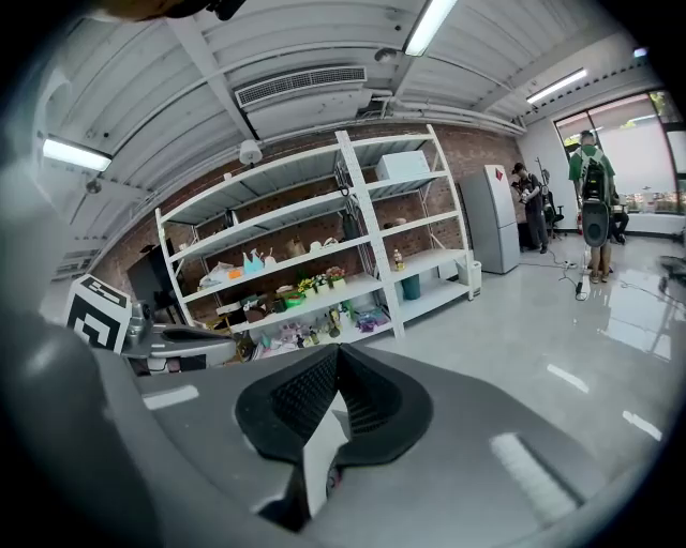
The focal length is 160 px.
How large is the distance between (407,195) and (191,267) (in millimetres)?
2883

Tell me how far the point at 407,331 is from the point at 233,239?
6.081ft

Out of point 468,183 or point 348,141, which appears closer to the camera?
point 348,141

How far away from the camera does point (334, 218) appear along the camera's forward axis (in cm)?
174.4

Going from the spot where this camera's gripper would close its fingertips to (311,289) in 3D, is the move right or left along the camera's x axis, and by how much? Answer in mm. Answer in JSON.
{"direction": "left", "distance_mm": 261}

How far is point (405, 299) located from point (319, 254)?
41.64 inches

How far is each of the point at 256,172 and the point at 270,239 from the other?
2.543 ft

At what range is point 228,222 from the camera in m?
1.189

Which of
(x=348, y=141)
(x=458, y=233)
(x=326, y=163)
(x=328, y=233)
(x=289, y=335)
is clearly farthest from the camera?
(x=458, y=233)

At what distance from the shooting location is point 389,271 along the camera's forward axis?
1.265 m

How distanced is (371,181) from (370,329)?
62.07 inches

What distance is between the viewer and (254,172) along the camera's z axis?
104.8 centimetres

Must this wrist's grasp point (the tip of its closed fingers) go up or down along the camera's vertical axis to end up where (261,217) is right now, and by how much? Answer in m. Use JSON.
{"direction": "up", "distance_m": 0.454}

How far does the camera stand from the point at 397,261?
1368 millimetres

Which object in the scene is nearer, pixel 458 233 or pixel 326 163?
pixel 326 163

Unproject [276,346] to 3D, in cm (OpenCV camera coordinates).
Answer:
(-62.3, 72.3, 143.0)

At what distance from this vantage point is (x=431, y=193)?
1.839m

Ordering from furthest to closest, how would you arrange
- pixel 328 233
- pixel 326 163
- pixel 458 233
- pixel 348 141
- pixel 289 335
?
pixel 458 233 > pixel 328 233 > pixel 289 335 > pixel 326 163 > pixel 348 141

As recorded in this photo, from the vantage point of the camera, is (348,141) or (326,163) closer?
(348,141)

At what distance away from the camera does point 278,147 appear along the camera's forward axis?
1581mm

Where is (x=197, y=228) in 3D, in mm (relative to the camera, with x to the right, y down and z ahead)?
(-1750, -533, 1576)

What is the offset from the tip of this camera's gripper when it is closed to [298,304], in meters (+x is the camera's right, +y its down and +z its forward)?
(-0.349, 0.226, 1.232)

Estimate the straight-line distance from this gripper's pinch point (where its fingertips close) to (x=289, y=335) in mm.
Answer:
1581

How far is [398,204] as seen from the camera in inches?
70.14

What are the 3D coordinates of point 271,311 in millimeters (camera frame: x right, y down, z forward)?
(-590, 347, 1311)

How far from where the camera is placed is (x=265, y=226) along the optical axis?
4.463 feet

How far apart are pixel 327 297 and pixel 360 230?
845mm
